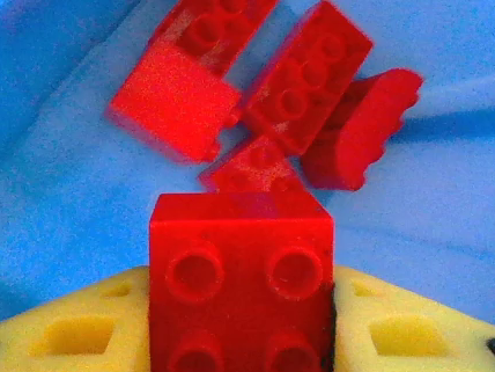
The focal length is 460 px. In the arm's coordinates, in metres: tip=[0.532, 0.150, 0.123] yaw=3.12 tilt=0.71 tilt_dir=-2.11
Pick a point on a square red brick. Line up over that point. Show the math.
Square red brick: pixel (241, 300)
Spot straight below the gripper: (240, 293)
Error right in the image ≈ -0.007 m
Error up in the image ≈ 0.003 m
Image right, in the arm's axes = (cos(yaw), sin(yaw)) = (cos(3.12), sin(3.12)) = (-1.000, 0.022)
Image up, in the arm's axes = (-sin(yaw), cos(yaw)) = (-0.022, -1.000)
Move = error right × image right + error up × image up = -0.007 × (-1.000, 0.022) + 0.003 × (-0.022, -1.000) = (0.007, -0.003) m
New position = tip + move = (0.532, 0.150) + (0.007, -0.003) = (0.539, 0.147) m
Distance to move = √(0.007² + (-0.003)²) = 0.008 m
Lined up before moving (within 0.02 m)? 0.008 < 0.02, so yes
